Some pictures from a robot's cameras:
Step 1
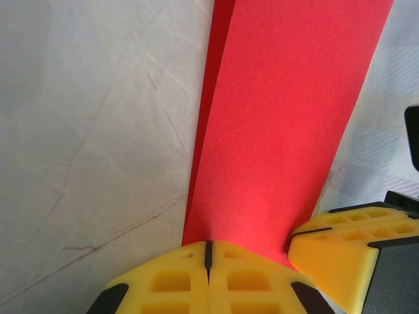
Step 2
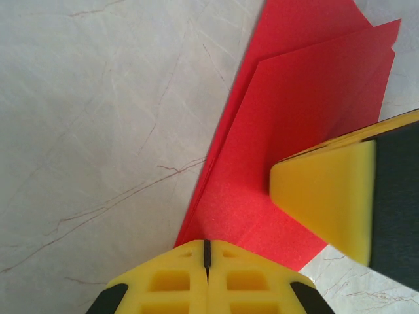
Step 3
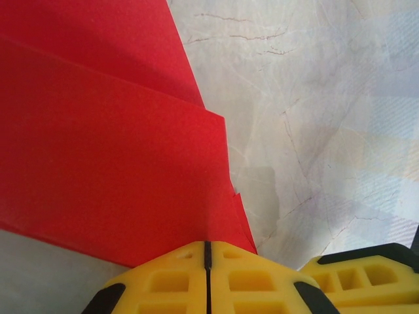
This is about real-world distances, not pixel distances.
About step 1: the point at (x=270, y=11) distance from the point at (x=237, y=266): 0.071 m
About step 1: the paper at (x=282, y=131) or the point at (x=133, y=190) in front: the point at (x=133, y=190)
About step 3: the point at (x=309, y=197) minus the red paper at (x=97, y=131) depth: 0.081 m
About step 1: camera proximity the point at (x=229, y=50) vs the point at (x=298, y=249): the point at (x=229, y=50)
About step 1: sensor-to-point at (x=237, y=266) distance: 0.070 m
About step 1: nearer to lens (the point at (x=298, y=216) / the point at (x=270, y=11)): the point at (x=270, y=11)
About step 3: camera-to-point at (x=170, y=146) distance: 0.073 m
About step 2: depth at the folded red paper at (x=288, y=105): 0.109 m
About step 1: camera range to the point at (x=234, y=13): 0.062 m
